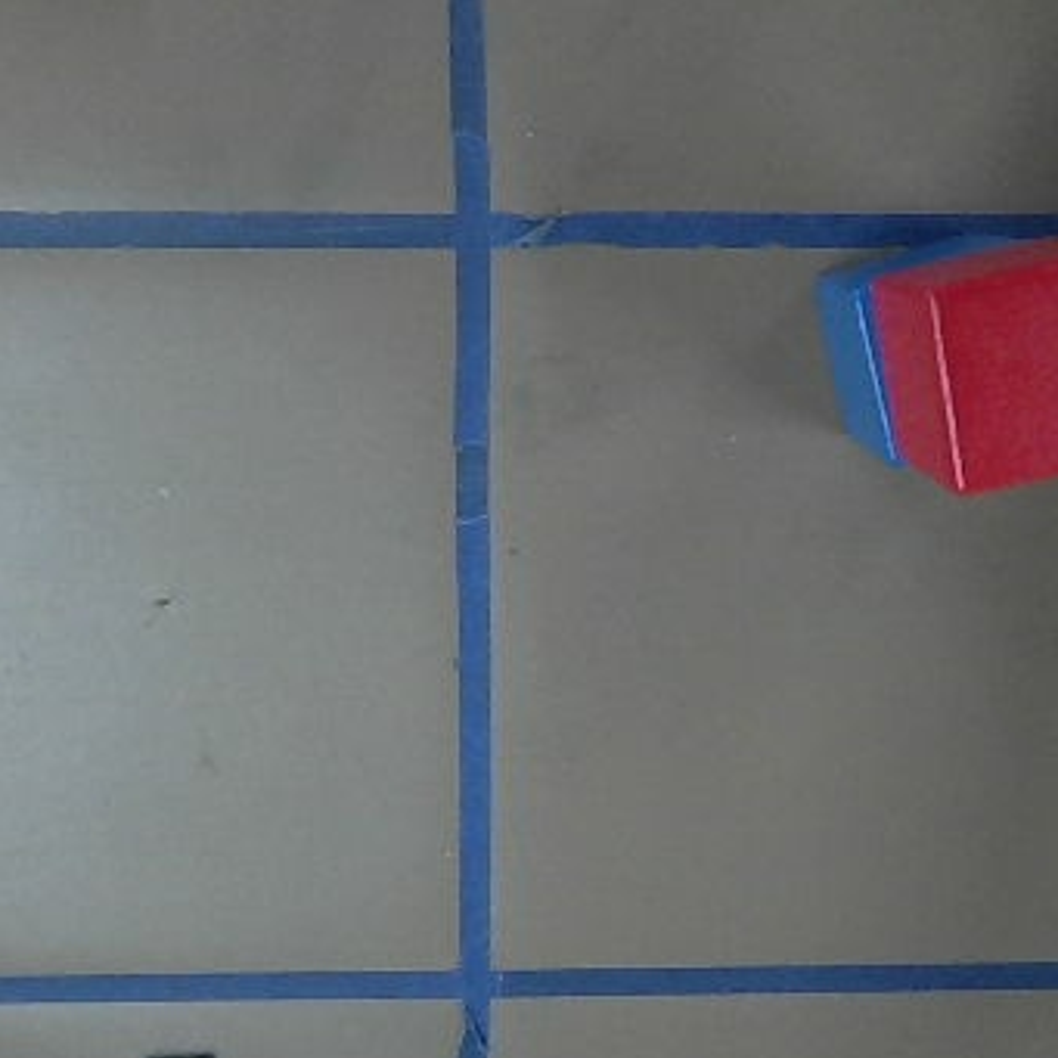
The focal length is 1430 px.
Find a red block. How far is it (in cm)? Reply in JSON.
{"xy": [1016, 349], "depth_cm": 32.9}
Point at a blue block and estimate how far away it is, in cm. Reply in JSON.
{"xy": [842, 286], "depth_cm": 38.5}
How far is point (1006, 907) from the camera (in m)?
0.467
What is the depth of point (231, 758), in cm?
44.4
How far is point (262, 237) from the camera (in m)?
0.406
